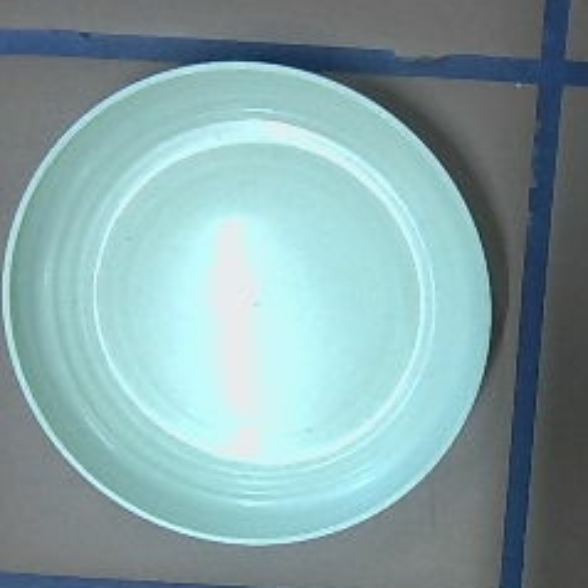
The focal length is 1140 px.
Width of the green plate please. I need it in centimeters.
20.6 cm
